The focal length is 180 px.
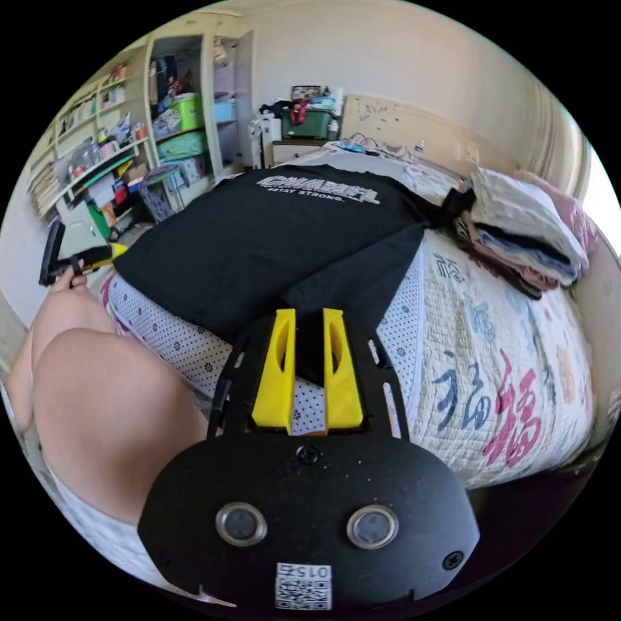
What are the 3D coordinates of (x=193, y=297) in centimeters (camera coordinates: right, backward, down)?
(-14.9, -20.0, -2.3)

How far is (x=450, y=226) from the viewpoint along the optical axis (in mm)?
362

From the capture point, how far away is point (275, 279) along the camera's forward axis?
220 millimetres

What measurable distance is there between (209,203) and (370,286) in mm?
419

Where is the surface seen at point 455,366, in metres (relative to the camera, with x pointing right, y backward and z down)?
(0.176, -0.180, 0.061)

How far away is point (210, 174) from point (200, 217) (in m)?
2.272

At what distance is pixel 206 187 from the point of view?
165.9 centimetres

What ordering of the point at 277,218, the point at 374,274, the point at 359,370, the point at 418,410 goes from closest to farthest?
the point at 359,370 → the point at 418,410 → the point at 374,274 → the point at 277,218

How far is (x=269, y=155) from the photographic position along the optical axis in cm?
139.2

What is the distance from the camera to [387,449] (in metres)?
0.044

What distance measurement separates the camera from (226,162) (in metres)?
1.868

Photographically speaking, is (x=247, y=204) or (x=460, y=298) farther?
(x=247, y=204)

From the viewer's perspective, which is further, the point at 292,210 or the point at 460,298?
the point at 292,210

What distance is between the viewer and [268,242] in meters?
0.260

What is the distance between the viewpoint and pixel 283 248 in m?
0.254

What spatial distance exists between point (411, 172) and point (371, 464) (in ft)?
4.356

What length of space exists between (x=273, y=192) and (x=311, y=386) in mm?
438

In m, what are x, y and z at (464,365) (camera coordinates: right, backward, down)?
(0.190, -0.177, 0.061)

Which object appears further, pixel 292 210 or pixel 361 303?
pixel 292 210

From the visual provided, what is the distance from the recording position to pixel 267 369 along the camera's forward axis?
0.078m

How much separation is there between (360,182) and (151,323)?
614 millimetres

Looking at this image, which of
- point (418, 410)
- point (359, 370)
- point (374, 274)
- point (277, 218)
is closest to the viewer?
point (359, 370)

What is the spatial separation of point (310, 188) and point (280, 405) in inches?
19.51
